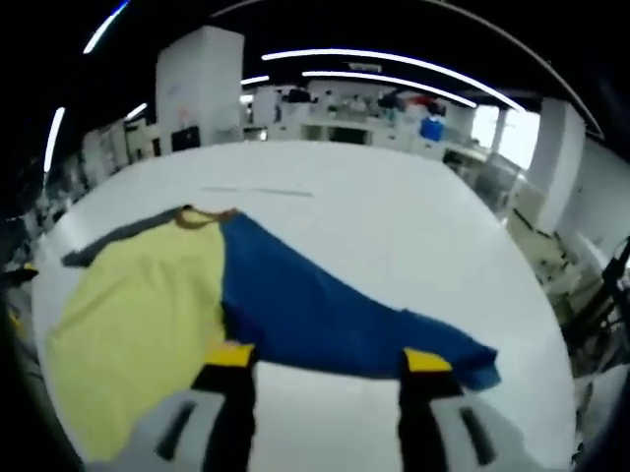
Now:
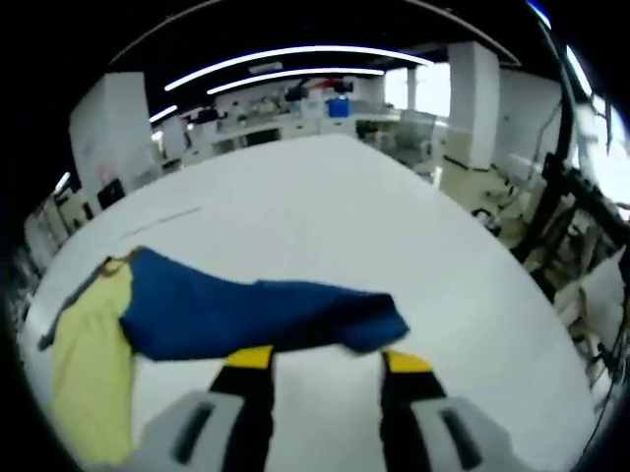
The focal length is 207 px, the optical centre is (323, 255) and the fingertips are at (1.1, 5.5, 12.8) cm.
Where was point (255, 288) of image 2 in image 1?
[401, 316]
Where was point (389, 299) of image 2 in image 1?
[494, 354]
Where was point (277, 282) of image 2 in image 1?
[424, 317]
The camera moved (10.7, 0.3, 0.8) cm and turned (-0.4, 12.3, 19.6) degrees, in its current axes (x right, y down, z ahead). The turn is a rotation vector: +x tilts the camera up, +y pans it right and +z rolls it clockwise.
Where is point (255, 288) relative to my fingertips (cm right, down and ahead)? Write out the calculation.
In image 1: (401, 316)
Lens distortion: too large to triangulate
Estimated depth ≈ 17.5 cm
Right of the camera ≈ -6.1 cm
Down from the camera ≈ 3.0 cm
From the fingertips = (right, down, depth) - fingertips = (-6.1, 3.0, 17.5) - (1.1, 5.5, 12.8) = (-7.2, -2.5, 4.7) cm
Is that point where the fingertips would close? no
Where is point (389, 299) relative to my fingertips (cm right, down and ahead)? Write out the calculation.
In image 1: (494, 354)
Lens distortion: too large to triangulate
Estimated depth ≈ 15.0 cm
Right of the camera ≈ 5.0 cm
Down from the camera ≈ 3.4 cm
From the fingertips = (right, down, depth) - fingertips = (5.0, 3.4, 15.0) - (1.1, 5.5, 12.8) = (3.9, -2.1, 2.2) cm
Is that point where the fingertips would close? no
